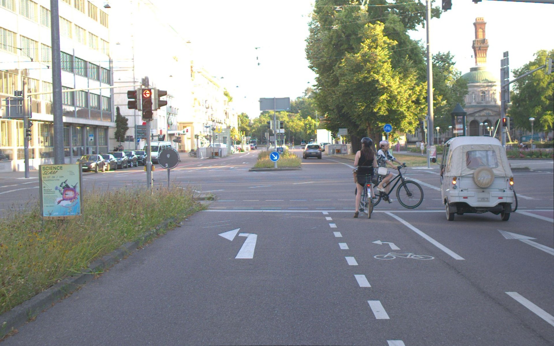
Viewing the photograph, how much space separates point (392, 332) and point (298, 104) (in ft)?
188

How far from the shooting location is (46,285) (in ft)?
31.5

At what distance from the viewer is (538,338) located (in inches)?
314

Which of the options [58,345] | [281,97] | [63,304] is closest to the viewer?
[58,345]

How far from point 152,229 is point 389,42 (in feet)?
211

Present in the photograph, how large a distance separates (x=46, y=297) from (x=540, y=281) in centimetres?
559

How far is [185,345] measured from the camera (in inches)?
299

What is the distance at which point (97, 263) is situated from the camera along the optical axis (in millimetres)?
11801

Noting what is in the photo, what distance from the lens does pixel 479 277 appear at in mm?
11636

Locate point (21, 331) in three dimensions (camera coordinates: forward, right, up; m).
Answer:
(8.08, -2.07, -1.31)

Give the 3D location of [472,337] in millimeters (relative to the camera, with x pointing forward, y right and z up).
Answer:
(8037, 1602, -1354)

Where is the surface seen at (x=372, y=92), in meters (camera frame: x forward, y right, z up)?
(79.56, 7.86, 6.16)

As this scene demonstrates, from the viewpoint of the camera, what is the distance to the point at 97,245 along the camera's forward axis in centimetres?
1135

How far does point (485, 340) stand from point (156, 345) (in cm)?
258

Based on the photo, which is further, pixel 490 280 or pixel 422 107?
pixel 422 107

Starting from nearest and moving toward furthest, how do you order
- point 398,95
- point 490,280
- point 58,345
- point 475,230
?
point 58,345
point 490,280
point 475,230
point 398,95

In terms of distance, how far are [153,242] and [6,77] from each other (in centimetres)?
6051

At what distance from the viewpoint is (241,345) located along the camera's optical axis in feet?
25.2

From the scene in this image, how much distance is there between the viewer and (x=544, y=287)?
10866 mm

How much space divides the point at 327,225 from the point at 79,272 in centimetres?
906

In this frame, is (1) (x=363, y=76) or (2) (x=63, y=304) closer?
(2) (x=63, y=304)

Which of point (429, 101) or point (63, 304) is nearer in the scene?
point (63, 304)

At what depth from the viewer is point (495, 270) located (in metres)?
12.3
